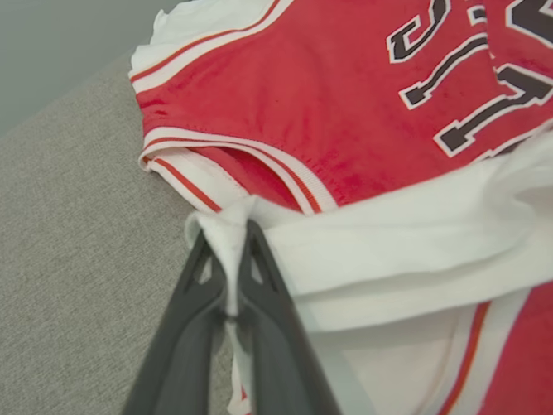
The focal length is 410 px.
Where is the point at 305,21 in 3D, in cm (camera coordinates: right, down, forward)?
(1.7, -11.3, 25.3)

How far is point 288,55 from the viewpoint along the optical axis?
0.793ft

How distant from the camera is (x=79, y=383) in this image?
17.0 centimetres

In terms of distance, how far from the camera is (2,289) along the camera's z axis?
207 millimetres

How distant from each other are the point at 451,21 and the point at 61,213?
23.0cm

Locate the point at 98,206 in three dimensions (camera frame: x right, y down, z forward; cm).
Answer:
(-10.1, -0.1, 22.0)

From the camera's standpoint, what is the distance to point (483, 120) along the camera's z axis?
0.187 metres

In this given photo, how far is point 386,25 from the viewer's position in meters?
0.236

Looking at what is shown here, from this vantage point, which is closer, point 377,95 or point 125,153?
point 377,95

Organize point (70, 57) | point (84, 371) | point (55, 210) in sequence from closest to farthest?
point (84, 371), point (55, 210), point (70, 57)

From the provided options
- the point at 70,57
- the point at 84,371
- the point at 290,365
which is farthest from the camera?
the point at 70,57

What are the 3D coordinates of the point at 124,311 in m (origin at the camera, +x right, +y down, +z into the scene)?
(-0.072, 0.049, 0.183)

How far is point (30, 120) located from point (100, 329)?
20.6cm

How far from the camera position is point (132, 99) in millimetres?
269

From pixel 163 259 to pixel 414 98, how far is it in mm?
145

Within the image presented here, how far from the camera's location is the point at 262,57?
24.6cm

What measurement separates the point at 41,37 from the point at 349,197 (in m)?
0.536

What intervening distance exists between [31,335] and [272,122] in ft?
0.543

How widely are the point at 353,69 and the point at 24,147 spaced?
232 millimetres

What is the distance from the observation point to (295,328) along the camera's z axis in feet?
0.242

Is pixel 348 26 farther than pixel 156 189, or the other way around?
pixel 348 26

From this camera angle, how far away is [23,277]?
206 mm
